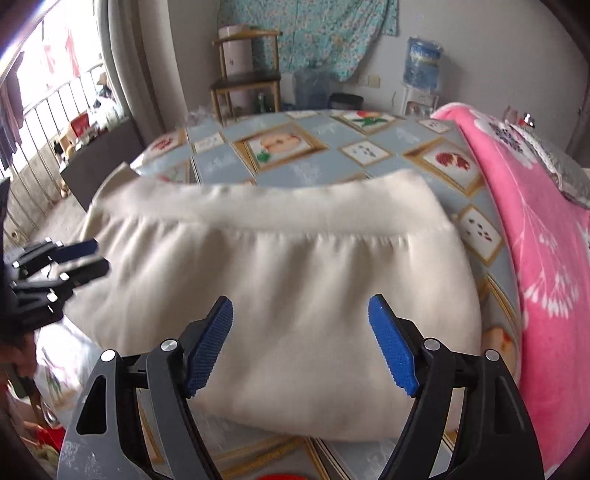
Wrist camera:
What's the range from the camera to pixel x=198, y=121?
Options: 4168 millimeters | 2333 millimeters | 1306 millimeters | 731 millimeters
1306 millimeters
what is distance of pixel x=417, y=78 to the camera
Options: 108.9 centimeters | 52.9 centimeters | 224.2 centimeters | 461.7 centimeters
108.9 centimeters
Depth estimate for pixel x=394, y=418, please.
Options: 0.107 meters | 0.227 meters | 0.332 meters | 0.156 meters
0.107 meters
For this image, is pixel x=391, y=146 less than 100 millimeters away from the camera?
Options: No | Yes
No
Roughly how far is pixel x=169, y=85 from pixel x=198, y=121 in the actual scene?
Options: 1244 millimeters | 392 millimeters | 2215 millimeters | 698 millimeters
392 millimeters
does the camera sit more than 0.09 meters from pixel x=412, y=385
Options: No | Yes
No
